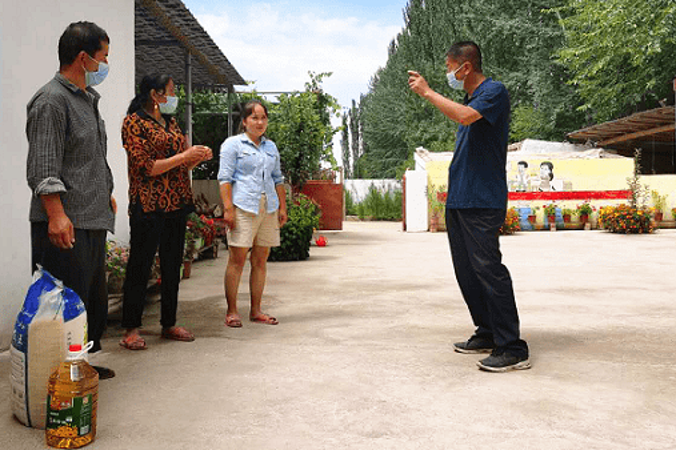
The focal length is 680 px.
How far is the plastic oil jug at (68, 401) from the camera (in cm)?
255.3
